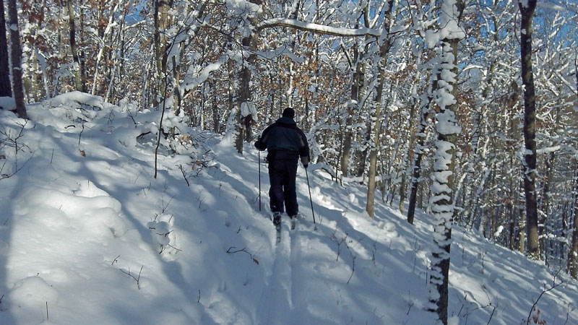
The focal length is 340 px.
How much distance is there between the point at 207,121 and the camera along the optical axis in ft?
156

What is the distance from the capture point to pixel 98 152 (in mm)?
6012

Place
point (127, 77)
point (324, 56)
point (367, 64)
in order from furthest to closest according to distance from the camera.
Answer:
1. point (127, 77)
2. point (324, 56)
3. point (367, 64)

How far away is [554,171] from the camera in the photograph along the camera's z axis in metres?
24.1

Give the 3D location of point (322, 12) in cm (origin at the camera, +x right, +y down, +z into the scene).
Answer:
(194, -867, 1992)

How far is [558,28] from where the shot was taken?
14.0 m

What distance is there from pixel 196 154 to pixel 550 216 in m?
50.9

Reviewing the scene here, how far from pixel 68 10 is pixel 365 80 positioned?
13.5m

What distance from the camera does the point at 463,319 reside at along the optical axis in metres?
5.28

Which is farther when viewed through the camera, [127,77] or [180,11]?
[127,77]

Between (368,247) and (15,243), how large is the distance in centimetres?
555

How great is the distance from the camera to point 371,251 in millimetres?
6484

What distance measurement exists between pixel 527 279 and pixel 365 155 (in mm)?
11321

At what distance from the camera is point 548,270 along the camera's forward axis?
11.4 metres

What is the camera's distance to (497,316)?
5809 millimetres

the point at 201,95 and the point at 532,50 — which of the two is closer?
the point at 532,50

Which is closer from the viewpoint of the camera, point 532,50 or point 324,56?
point 532,50

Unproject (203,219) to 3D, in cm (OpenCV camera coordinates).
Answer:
(-128, 85, 514)

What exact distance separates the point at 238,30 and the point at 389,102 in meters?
12.4

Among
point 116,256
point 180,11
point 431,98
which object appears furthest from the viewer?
point 180,11

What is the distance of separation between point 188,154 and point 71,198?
484 cm

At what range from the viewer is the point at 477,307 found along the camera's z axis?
5.64m

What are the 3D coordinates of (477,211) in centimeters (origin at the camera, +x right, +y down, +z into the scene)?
(2234, 577, 4072)
